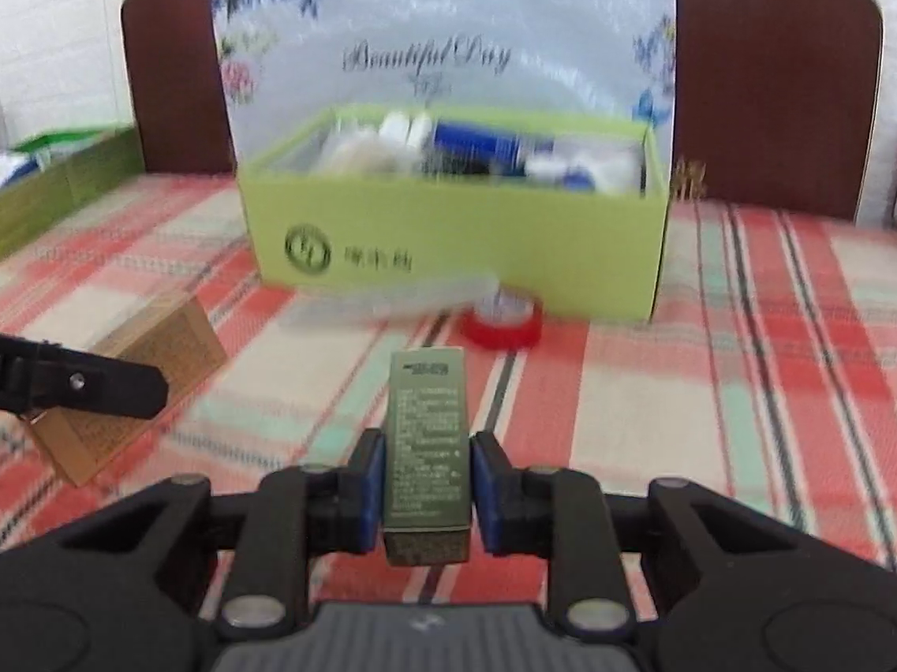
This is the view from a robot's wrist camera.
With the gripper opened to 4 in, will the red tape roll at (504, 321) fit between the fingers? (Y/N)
Y
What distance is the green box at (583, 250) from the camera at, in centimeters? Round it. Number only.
33
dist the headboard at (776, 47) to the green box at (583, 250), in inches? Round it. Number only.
12
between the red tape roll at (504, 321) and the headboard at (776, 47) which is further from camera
headboard
